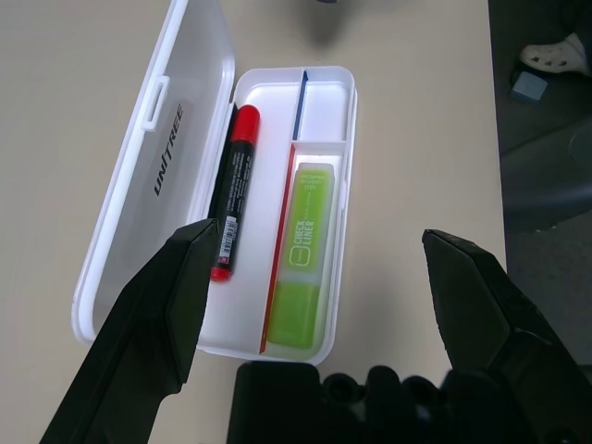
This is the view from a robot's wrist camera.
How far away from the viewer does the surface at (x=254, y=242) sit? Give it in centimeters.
~23.0 cm
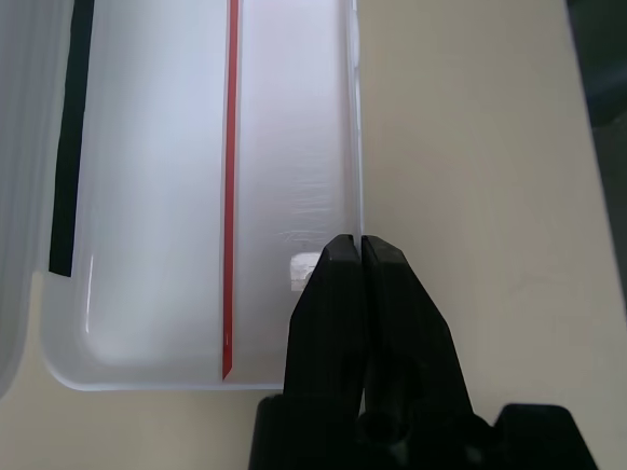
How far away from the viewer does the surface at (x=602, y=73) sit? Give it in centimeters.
~30.6 cm
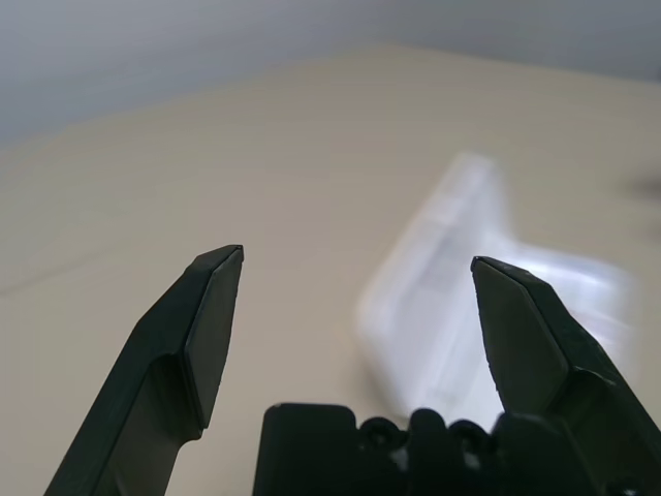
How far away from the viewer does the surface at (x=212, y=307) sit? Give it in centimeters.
~9.7 cm
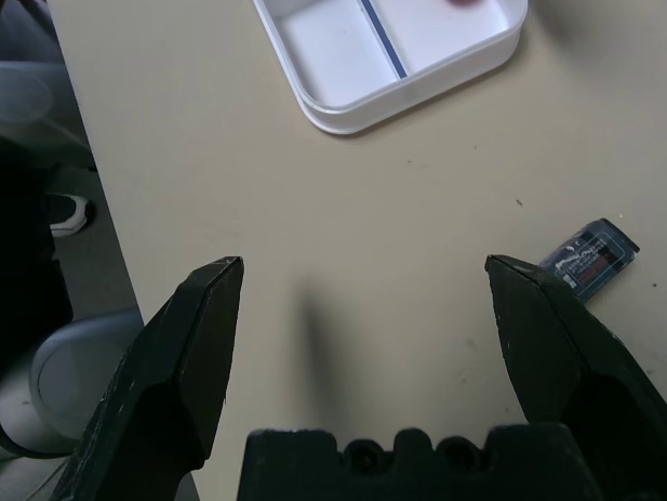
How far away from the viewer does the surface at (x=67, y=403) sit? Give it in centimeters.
~28.0 cm
